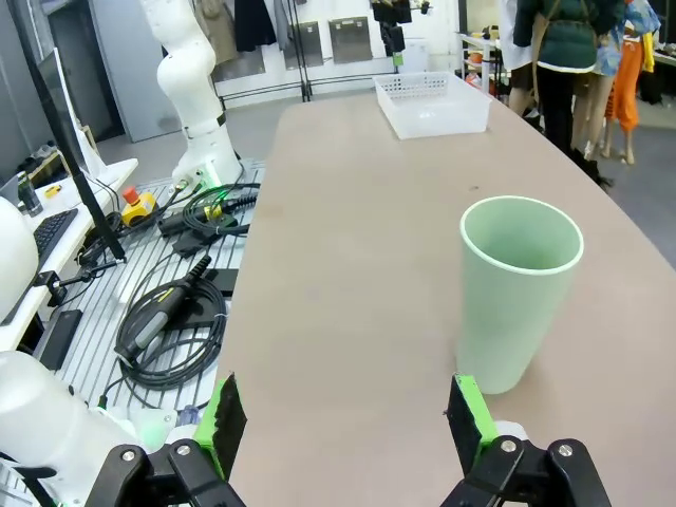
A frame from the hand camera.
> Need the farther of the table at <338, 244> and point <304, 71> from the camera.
point <304, 71>
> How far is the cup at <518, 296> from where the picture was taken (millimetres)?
229 millimetres
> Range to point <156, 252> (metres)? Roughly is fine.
0.81 metres
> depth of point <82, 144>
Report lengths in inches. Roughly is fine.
30 inches
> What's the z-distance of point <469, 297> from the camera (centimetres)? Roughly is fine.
27 centimetres
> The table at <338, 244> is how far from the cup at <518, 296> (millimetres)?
310 millimetres
